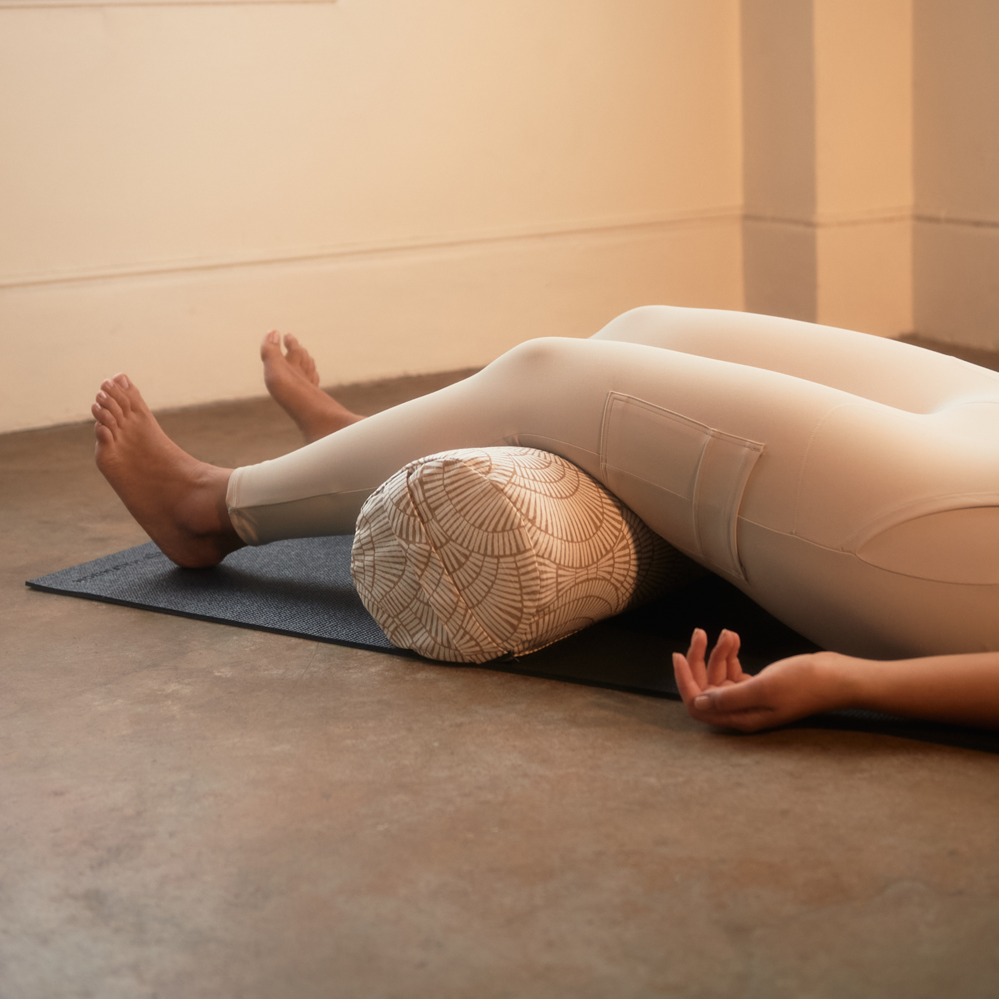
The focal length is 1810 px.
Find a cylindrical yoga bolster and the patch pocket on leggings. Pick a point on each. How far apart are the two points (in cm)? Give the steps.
Cylindrical yoga bolster: at (500, 552), depth: about 187.4 cm
Patch pocket on leggings: at (678, 476), depth: about 182.2 cm
Gap in the image plane: about 19.6 cm
Depth gap = 187.4 - 182.2 = 5.2 cm
Total distance = sqrt(gap in the image plane^2 + depth gap^2) = sqrt(19.6^2 + 5.2^2) = 20.3 cm
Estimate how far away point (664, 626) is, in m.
2.034
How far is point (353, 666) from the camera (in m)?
1.991
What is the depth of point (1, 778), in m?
1.773
